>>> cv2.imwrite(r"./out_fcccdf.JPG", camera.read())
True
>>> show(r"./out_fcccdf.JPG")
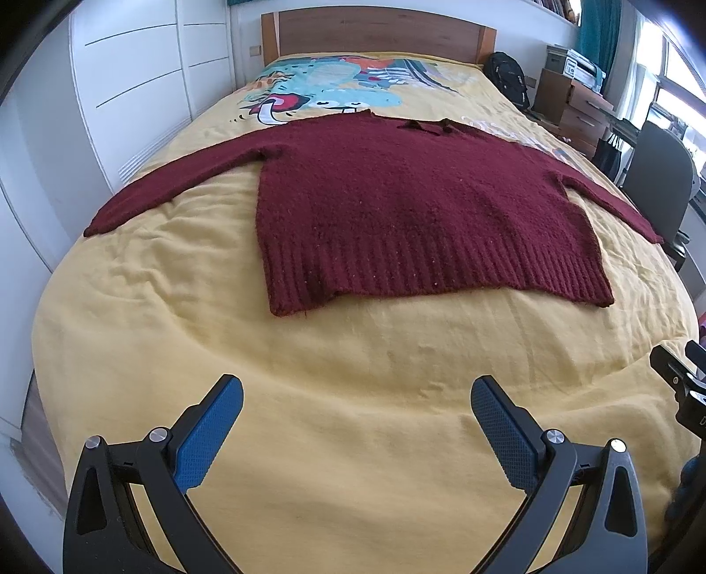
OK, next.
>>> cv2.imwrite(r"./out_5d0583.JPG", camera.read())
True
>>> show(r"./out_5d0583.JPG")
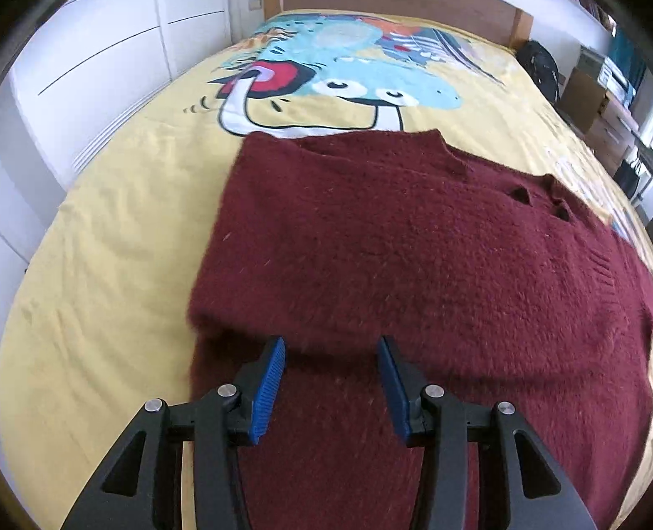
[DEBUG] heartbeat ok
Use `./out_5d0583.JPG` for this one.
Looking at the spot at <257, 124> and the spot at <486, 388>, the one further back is the spot at <257, 124>.
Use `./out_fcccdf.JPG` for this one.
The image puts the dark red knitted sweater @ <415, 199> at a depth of 29.7 cm.
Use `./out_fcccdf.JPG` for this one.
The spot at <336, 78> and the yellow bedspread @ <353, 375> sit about 113.4 cm from each other.
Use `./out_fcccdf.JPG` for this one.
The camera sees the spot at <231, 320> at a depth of 23.2 cm.
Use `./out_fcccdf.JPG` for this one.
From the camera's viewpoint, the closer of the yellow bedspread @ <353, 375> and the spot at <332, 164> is the yellow bedspread @ <353, 375>.
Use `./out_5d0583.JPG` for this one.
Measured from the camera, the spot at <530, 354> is 11.4 cm away.
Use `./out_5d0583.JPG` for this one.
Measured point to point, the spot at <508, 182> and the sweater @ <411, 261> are 16.3 cm apart.
